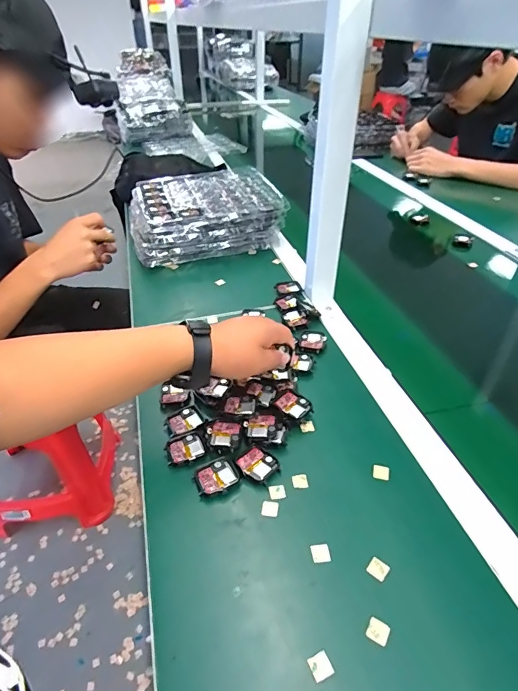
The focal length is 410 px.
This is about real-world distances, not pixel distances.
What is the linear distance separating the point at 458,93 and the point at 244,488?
133.8 cm

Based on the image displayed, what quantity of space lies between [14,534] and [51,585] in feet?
0.620

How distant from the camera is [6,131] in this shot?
2.219 feet

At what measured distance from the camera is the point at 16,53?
0.617 metres

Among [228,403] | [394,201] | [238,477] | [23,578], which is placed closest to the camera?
[238,477]

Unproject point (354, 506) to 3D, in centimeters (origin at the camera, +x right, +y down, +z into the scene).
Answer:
(9.6, 16.4, 42.5)

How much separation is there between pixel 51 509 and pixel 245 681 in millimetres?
967

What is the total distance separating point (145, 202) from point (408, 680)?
850 mm

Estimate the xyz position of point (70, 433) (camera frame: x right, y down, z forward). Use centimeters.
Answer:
(-51.3, 24.0, 110.9)

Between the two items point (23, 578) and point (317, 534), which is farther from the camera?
point (23, 578)

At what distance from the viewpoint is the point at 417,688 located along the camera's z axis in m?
0.310

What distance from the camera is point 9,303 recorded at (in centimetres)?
69.2

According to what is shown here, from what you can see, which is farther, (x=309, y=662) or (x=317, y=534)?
(x=317, y=534)

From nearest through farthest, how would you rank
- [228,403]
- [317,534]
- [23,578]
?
[317,534] < [228,403] < [23,578]

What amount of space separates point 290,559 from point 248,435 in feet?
0.451

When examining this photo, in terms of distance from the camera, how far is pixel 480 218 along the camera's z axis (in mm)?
1161

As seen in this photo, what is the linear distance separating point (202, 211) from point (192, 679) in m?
0.715

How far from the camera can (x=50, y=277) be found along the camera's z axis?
0.702 metres

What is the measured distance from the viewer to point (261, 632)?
33.7 cm

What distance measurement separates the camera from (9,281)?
675mm

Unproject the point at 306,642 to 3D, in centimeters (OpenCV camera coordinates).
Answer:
(3.7, 23.7, 33.3)

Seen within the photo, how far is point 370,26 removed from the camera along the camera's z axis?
0.490 meters

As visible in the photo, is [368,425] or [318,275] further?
[318,275]
